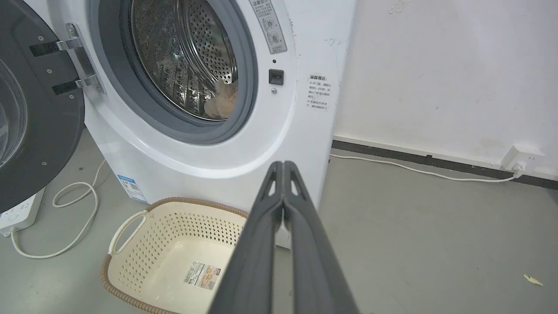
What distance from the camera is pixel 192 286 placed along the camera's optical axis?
522 mm

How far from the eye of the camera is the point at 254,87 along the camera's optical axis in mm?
349

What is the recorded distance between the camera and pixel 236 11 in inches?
11.33

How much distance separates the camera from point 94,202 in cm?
73.4

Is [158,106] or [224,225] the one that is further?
[224,225]

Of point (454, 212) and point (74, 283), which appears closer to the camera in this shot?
point (74, 283)

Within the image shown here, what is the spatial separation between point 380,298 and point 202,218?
0.494 meters

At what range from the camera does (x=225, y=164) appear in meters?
0.472

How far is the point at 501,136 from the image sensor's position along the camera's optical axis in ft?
2.344

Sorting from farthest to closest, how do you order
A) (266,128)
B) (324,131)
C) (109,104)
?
(109,104) > (266,128) > (324,131)

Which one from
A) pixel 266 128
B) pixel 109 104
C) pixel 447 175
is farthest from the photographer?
pixel 447 175

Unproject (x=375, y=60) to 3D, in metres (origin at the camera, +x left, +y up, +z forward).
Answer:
(-0.335, 0.317, 0.714)

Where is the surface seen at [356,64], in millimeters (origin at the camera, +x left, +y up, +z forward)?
(-280, 314, 741)

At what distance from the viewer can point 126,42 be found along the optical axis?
440mm

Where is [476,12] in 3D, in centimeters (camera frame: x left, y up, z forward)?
(-55.8, 39.3, 55.7)

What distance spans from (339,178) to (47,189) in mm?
1125

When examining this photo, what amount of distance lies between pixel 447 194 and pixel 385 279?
0.435 metres

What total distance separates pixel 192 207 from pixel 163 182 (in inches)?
4.25

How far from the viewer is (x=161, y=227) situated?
0.568 metres

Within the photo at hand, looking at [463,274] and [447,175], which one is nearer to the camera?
[463,274]

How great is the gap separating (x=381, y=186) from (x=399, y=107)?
11.82 inches

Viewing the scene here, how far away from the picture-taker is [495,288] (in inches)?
20.02

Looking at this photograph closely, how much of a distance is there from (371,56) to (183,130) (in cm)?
64.0
